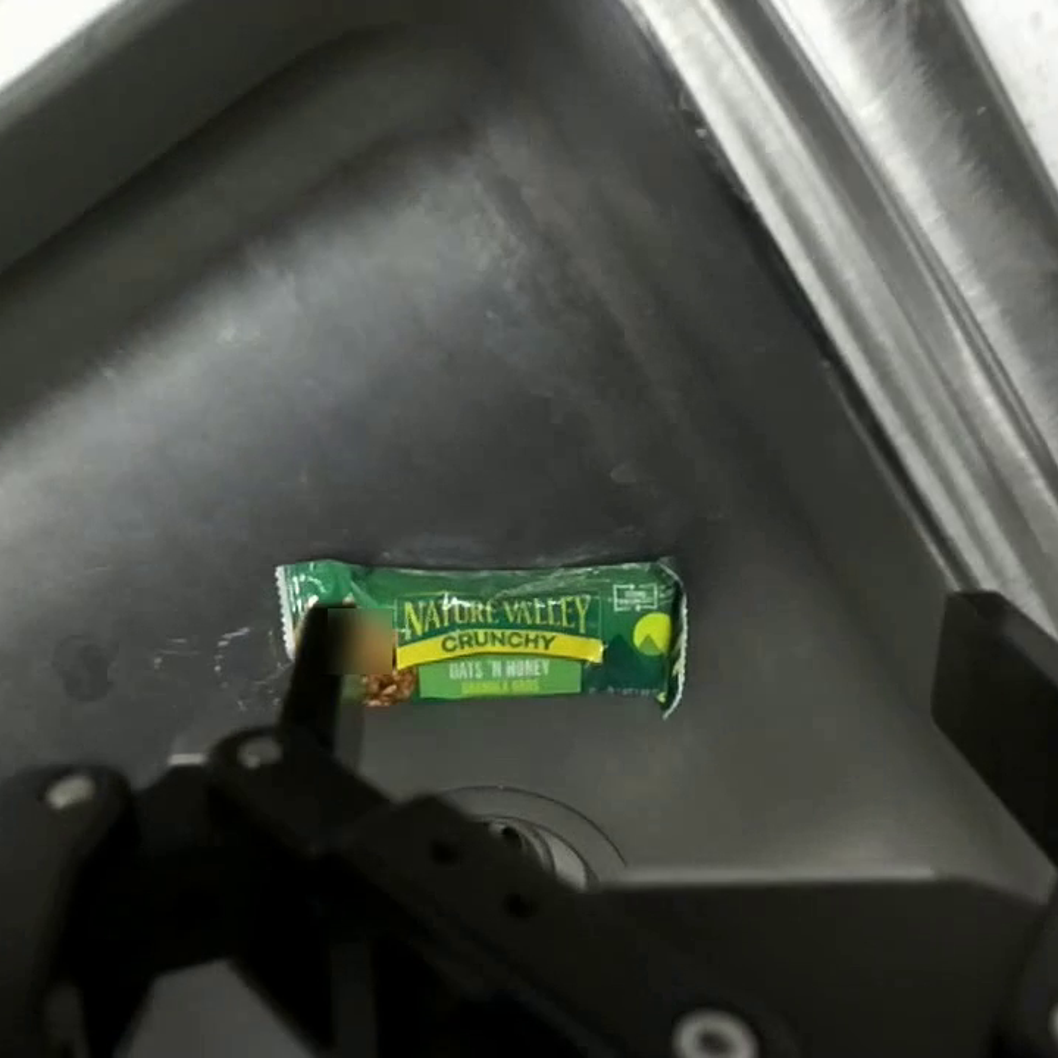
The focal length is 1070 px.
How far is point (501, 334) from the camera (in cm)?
34.2
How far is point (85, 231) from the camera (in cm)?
32.9
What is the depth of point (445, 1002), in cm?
8.6
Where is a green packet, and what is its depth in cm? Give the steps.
Pixel: (491, 634)
Opposite edges: (481, 570), (481, 697)
Apparent size = 697 − 570 = 127 px
Physical size ≈ 4.1 cm
Distance = focal length × physical size / apparent size = 1070 × 4.1 / 127 = 34.5 cm
